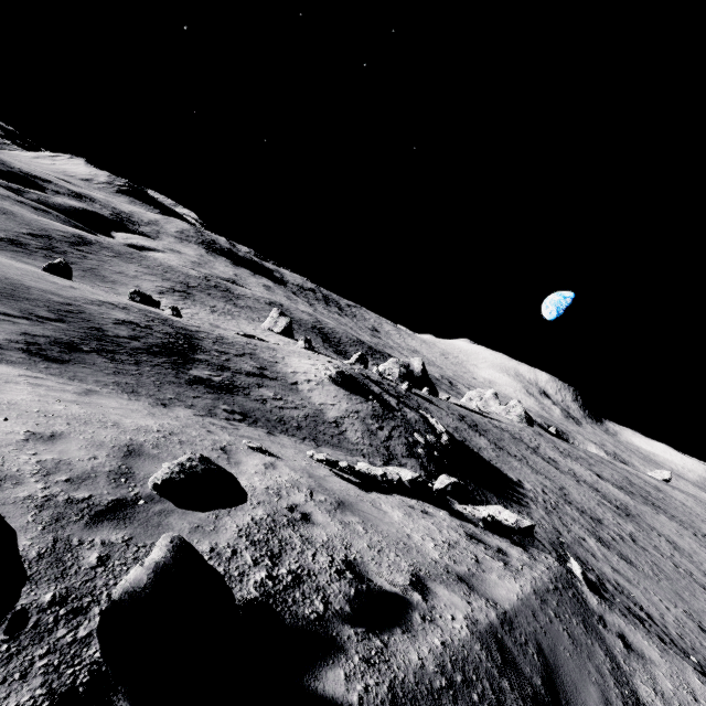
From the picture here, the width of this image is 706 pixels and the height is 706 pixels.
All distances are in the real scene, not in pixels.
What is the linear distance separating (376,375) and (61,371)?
152 feet

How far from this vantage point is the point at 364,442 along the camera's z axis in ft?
69.6

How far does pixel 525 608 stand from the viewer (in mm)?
5492

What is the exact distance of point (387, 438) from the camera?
80.3ft

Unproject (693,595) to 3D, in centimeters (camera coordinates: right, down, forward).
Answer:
(2651, 1886, 2750)

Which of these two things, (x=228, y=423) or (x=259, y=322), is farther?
(x=259, y=322)

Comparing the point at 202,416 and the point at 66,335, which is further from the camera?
the point at 66,335

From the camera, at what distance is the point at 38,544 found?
3279 mm

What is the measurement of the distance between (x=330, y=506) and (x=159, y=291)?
211ft

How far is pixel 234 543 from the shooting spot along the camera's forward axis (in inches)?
178

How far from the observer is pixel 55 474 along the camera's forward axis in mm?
4383

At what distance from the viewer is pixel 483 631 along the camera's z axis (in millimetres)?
4582

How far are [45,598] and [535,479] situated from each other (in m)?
46.1

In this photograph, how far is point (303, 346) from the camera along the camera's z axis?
2207 inches

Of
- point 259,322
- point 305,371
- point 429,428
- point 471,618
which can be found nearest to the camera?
point 471,618

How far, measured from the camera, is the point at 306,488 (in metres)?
7.43

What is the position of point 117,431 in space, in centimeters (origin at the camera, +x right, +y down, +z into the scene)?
(-424, 142, 636)

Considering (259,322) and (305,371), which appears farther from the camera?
(259,322)

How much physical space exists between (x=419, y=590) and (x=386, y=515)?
10.5 feet

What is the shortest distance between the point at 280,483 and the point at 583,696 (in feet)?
17.9

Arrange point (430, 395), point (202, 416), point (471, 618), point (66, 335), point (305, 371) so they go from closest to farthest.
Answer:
point (471, 618) → point (202, 416) → point (66, 335) → point (305, 371) → point (430, 395)

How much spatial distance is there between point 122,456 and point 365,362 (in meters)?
71.7

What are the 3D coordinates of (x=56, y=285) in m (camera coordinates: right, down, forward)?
(-16.10, -3.69, 19.19)
